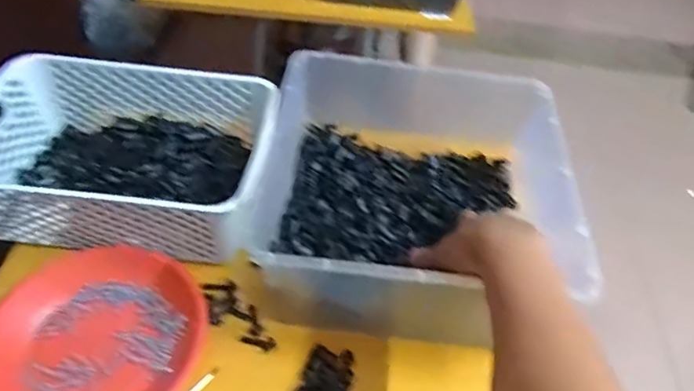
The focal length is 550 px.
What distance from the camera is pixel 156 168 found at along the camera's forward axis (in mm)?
644

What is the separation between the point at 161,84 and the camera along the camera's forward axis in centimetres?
66.2

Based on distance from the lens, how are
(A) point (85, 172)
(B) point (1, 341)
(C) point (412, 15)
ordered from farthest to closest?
(C) point (412, 15) > (A) point (85, 172) > (B) point (1, 341)

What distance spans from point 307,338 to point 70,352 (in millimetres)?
221

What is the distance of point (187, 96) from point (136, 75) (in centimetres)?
6.3

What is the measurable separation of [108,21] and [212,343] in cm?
143.2

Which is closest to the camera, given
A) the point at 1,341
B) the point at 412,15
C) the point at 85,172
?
the point at 1,341

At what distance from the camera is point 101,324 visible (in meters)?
0.542

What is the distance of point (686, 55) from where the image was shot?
2.038 metres

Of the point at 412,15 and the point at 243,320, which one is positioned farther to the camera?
the point at 412,15

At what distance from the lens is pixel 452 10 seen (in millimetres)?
1019

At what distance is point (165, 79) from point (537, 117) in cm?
43.9

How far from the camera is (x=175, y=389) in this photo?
1.649 ft

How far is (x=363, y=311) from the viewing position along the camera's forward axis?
0.579 metres

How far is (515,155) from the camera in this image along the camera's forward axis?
68.0 cm

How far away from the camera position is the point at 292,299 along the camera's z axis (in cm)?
59.9

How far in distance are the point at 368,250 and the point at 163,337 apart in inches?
8.47

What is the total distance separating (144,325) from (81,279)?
78 millimetres

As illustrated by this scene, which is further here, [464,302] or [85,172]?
[85,172]

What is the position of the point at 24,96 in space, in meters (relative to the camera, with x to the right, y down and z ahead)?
(-0.376, -0.116, 0.644)

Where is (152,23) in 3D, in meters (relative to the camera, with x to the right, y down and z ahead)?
(-0.548, -0.487, 1.542)

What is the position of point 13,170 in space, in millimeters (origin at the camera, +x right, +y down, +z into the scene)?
(-386, -29, 644)

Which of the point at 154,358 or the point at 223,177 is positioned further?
the point at 223,177
